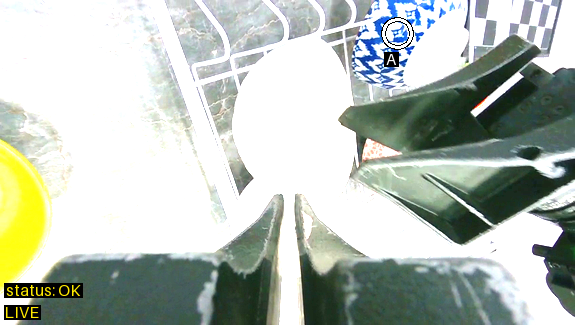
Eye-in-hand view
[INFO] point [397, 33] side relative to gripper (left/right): right
